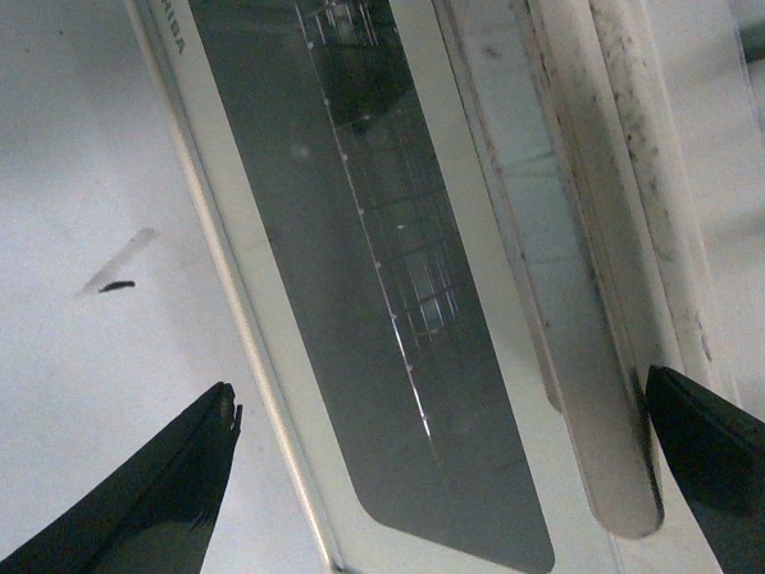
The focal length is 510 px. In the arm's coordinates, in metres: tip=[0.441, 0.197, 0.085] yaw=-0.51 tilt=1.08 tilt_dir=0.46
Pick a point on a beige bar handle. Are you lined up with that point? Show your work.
Beige bar handle: pixel (570, 306)
Going straight down, the gripper lands at: (105, 402)
Error right in the picture ~ 0.007 m
Error up in the picture ~ 0.013 m
Picture right, in the arm's axes = (cos(yaw), sin(yaw)) = (cos(-0.51), sin(-0.51)) = (0.873, -0.488)
Picture up, in the arm's axes = (-sin(yaw), cos(yaw)) = (0.488, 0.873)
Move = error right * picture right + error up * picture up = 0.007 * (0.873, -0.488) + 0.013 * (0.488, 0.873) = (0.012, 0.008) m
Goal = tip + move = (0.441, 0.197) + (0.012, 0.008) = (0.453, 0.205) m
Distance to move = sqrt(0.012**2 + 0.008**2) = 0.014 m
Lined up (within 0.02 m)? 0.014 < 0.02, so yes
